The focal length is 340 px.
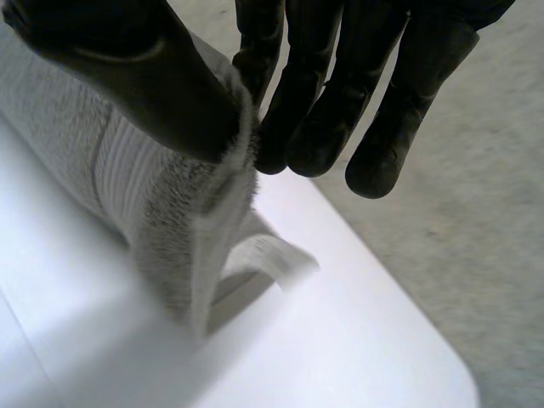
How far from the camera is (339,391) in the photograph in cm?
34.0

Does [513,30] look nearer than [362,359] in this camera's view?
No

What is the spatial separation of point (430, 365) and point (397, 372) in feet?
0.353

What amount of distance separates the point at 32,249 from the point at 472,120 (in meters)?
0.594

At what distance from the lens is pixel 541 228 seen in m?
0.505

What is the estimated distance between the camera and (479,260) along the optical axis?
1.814 feet

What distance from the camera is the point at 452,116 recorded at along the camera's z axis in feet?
1.775

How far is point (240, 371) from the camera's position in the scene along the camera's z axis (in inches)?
11.02

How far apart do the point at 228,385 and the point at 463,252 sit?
1.553ft

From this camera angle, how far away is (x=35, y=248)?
0.231m

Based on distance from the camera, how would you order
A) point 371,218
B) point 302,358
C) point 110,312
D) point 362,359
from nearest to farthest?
point 110,312 → point 302,358 → point 362,359 → point 371,218

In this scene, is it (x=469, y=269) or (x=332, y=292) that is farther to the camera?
(x=469, y=269)

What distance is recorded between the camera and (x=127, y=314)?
0.244 m

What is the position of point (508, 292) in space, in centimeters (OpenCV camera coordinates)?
(39.0, 14.9, 53.9)

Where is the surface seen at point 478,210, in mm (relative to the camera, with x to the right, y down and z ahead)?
(343, 15, 543)

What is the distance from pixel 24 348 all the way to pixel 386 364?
1.304ft

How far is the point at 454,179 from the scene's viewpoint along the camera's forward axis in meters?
0.553

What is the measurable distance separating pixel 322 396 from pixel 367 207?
38.2 centimetres

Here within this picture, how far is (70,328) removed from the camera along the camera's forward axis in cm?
21.5

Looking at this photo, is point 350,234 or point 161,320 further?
point 350,234

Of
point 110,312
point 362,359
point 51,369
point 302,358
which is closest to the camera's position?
point 51,369

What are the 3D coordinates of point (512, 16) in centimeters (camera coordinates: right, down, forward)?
(35.5, -27.0, 48.5)

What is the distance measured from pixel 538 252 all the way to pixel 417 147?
0.242m
